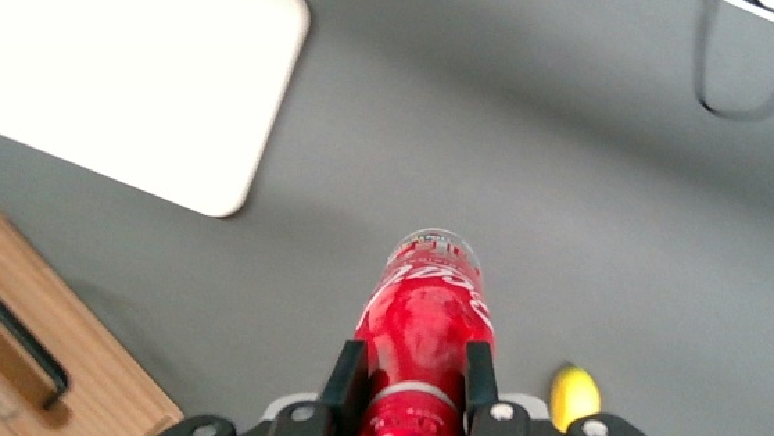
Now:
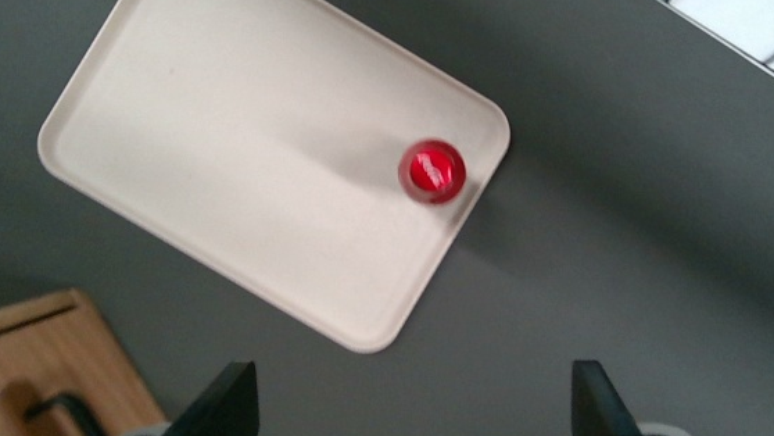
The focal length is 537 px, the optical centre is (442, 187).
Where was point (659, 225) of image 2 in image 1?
[455, 70]
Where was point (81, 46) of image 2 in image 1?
out of view
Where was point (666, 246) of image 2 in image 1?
[464, 87]
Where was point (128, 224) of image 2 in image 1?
[11, 141]
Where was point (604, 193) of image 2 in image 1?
[401, 49]
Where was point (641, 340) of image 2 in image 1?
[456, 174]
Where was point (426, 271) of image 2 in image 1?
[260, 141]
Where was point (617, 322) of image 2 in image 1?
[432, 161]
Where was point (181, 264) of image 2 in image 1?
[60, 168]
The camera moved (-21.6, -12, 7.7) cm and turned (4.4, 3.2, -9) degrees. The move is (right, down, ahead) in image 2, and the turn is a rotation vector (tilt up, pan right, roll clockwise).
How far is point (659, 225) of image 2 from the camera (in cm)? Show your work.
In image 1: (455, 70)
Lens distortion: small
Without the rotation = (455, 70) rotated by (-4.4, -3.2, 9) degrees = (440, 114)
Shift in x = 440 - 659 = -219 px
Pixels from centre = 440 - 442 = -2 px
Depth = (focal length * move right - pixels from centre * move ahead) / shift = (537 * (-21.6) - (-2) * 7.7) / (-219) = (-11599.2 - (-15.4)) / (-219) = -11583.8 / (-219) = 52.9 cm
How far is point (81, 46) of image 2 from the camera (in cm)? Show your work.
In image 1: out of view, so can't triangulate
Estimated depth ≈ 50.0 cm
